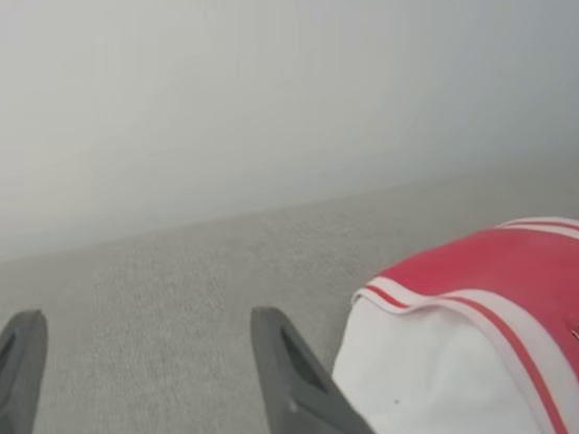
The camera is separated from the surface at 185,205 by 552 mm.
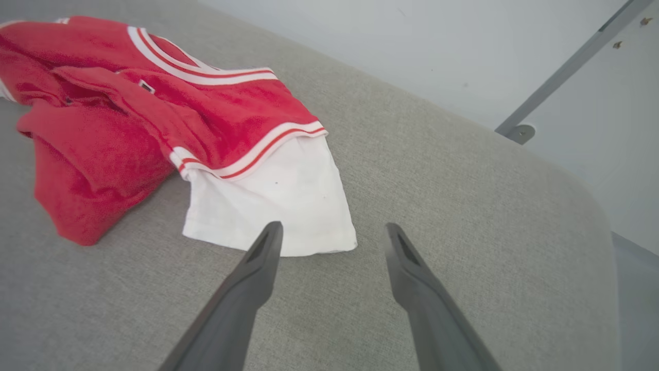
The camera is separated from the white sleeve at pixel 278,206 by 223 mm.
